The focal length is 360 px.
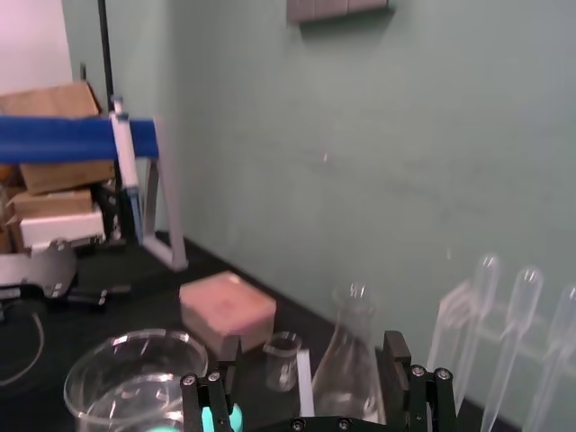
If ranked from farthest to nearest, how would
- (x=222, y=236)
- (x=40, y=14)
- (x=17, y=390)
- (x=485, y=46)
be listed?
(x=40, y=14), (x=222, y=236), (x=485, y=46), (x=17, y=390)

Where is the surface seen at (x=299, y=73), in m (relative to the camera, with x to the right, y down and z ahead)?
(0.018, -0.361, 0.858)

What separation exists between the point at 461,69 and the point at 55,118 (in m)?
0.656

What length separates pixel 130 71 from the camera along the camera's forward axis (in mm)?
1589

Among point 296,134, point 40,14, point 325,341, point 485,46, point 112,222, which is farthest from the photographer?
point 40,14

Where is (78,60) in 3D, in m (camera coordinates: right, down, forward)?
(-1.288, -0.975, 2.123)

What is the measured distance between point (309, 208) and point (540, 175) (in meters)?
0.508

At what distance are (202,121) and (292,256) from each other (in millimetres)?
578

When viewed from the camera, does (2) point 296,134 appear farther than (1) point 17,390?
Yes

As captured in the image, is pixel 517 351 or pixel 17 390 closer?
pixel 17 390

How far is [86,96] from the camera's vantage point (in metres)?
1.601

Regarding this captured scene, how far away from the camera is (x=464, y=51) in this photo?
586 mm

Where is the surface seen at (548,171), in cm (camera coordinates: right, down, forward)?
(38.9, -7.6, 53.2)

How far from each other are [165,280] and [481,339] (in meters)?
0.582

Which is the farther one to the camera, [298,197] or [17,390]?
[298,197]

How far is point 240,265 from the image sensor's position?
1.208 m

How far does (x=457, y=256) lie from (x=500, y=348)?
0.175 metres

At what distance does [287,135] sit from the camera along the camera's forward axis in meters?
0.926

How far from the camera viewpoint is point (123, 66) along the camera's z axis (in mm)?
1629

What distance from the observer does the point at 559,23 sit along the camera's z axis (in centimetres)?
49.4

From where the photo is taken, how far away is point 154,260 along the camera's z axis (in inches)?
27.67

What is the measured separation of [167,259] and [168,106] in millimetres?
899

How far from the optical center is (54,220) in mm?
1541
